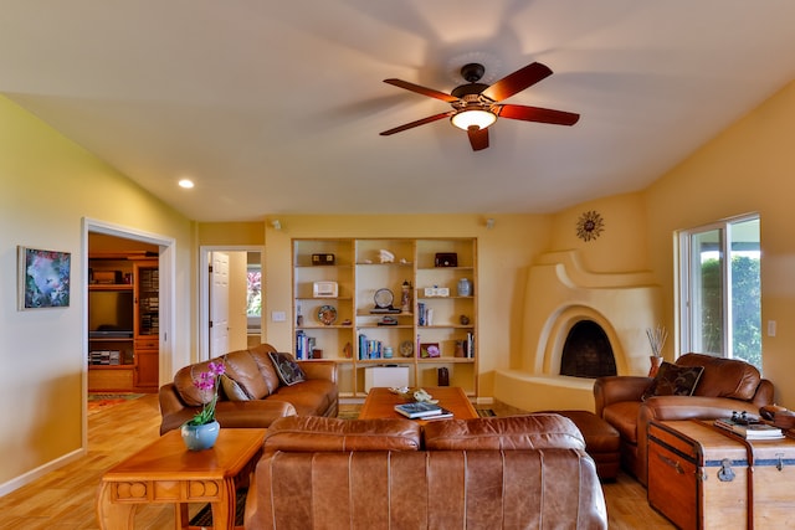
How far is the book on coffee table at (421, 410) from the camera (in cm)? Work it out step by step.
Edges: (396, 412), (441, 408)
True size: about 33.3 cm
Size in the image = sqrt((441 - 396)^2 + (412 - 408)^2) = 45 px
Focal length: about 440 px
Distance = focal length * true size / size in the image = 440 * 33.3 / 45 = 325.6 cm
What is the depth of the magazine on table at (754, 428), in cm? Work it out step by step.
Edges: (715, 425), (784, 434)
True size: about 38.2 cm
Size in the image = sqrt((784 - 715)^2 + (434 - 425)^2) = 70 px
Distance = focal length * true size / size in the image = 440 * 38.2 / 70 = 240.1 cm
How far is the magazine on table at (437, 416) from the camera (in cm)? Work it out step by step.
Edges: (420, 418), (453, 415)
True size: about 23.7 cm
Size in the image = sqrt((453 - 420)^2 + (418 - 415)^2) = 33 px
Distance = focal length * true size / size in the image = 440 * 23.7 / 33 = 316.0 cm
